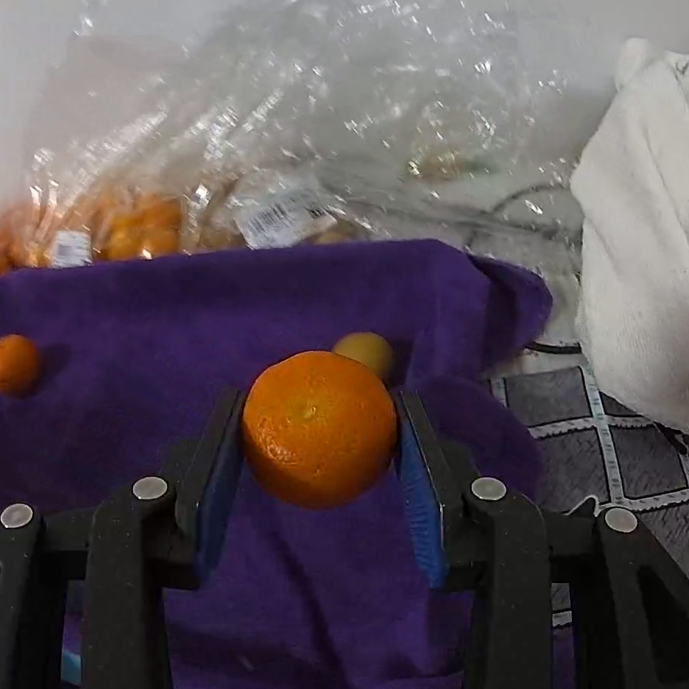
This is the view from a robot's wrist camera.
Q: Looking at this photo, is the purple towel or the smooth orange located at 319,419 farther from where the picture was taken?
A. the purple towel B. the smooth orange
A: A. the purple towel
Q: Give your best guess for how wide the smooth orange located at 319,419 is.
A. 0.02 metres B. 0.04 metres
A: B. 0.04 metres
